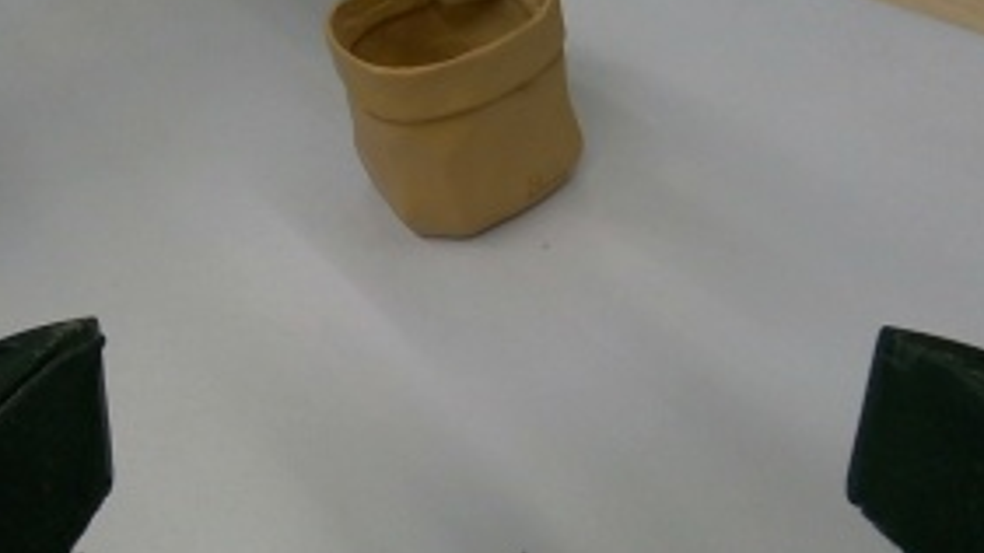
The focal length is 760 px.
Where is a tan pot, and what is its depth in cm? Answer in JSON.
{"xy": [449, 68], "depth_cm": 22.7}
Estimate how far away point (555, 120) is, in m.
0.263
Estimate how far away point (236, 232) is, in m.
0.309
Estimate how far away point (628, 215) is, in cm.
27.8
